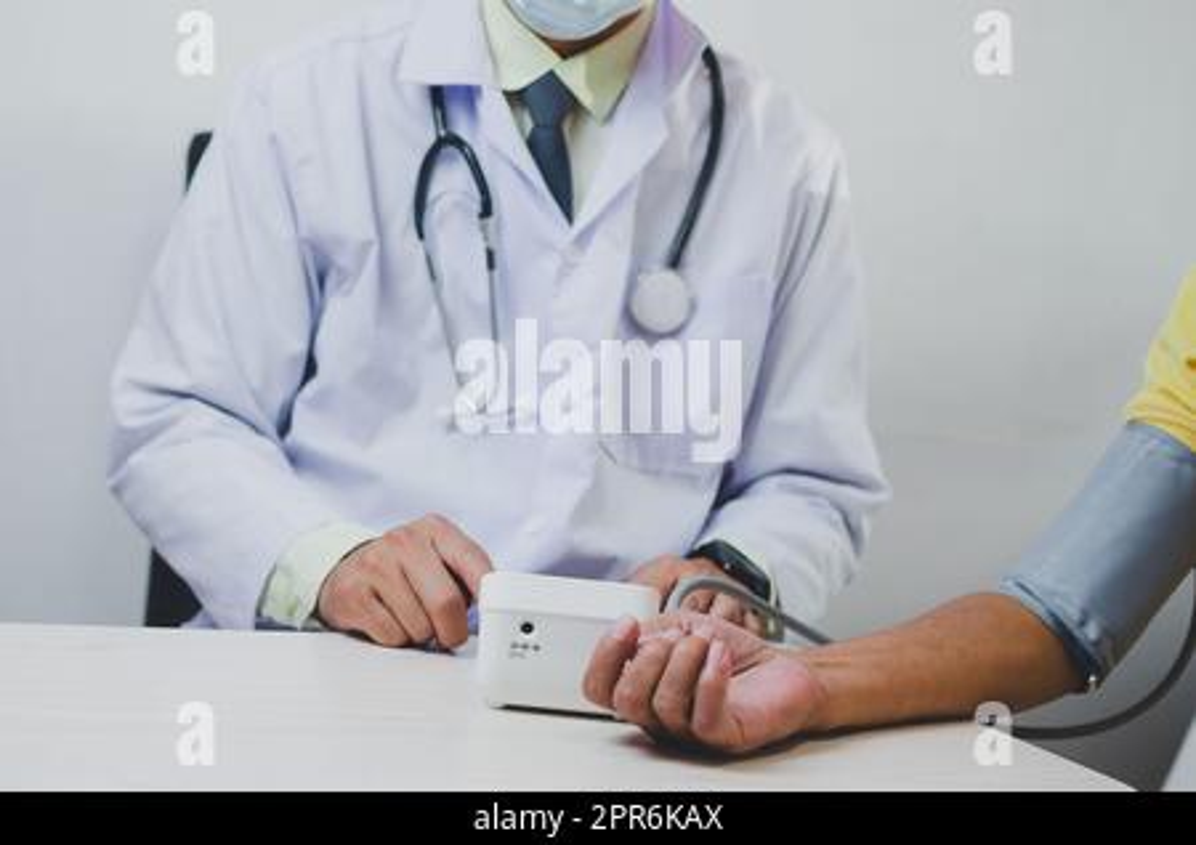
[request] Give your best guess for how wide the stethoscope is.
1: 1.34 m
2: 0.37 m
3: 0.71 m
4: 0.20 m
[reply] 4: 0.20 m
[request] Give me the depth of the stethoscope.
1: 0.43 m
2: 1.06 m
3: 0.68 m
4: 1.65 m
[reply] 4: 1.65 m
